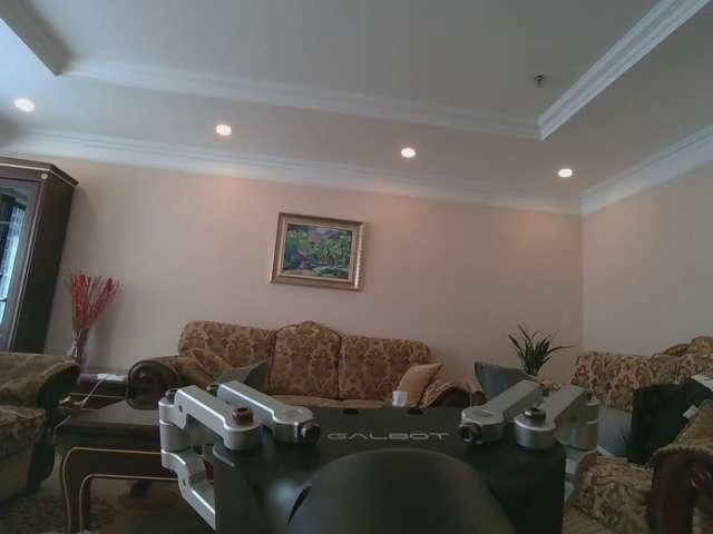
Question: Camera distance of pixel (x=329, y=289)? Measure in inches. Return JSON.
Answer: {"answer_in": 149.5}

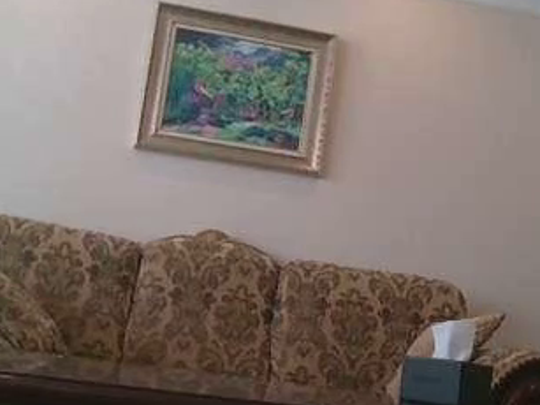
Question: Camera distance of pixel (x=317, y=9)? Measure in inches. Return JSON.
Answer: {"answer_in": 121.8}

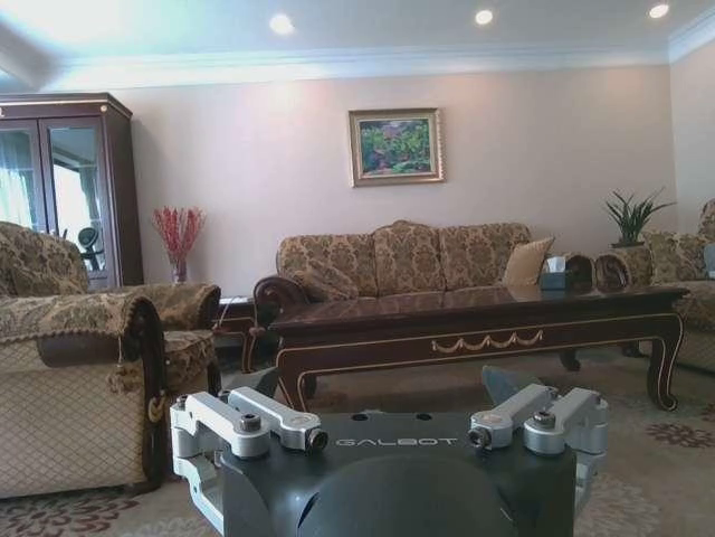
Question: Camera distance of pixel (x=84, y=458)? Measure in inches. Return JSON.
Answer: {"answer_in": 53.0}

